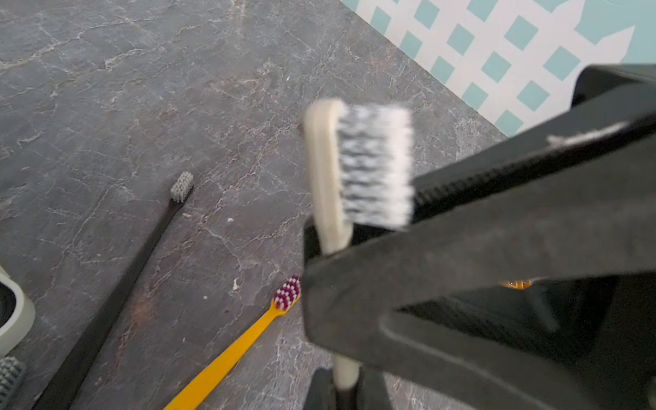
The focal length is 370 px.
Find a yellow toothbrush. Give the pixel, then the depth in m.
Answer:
(185,404), 0.206 m

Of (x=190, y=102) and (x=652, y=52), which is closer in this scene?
(x=190, y=102)

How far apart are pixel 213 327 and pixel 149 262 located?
0.057 metres

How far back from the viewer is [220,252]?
26.1 cm

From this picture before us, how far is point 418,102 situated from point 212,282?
0.320 metres

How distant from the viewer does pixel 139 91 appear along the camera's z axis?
0.314 metres

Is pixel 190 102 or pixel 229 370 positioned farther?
pixel 190 102

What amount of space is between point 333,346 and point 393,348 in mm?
11

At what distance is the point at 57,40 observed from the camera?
31.5 centimetres

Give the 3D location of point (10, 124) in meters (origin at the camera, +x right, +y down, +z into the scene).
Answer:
(-0.219, -0.053, 0.263)

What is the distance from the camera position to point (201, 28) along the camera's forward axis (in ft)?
1.266

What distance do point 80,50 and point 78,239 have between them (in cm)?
17.4

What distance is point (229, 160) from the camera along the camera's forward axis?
0.305 meters

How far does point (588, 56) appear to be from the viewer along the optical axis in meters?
0.410

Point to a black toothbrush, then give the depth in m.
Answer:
(101, 330), 0.212 m

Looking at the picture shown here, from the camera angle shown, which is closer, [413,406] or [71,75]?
[413,406]

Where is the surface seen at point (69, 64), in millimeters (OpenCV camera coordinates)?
(-212, -109, 306)

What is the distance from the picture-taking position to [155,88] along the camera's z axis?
1.053 feet

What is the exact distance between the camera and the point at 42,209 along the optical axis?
0.240 metres
